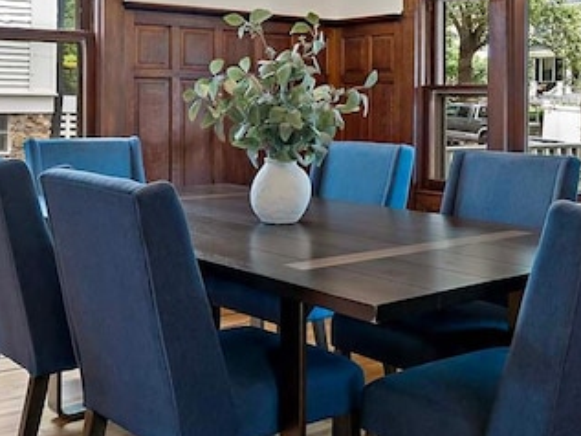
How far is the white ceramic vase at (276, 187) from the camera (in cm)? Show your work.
Endpoints: (279, 159), (279, 225)
Physical span ≈ 21.9 cm
Span in pixels = 225 − 159 = 66 px
Focal length ≈ 930 px
Distance from the camera = focal length × physical span / span in pixels = 930 × 21.9 / 66 = 308.6 cm
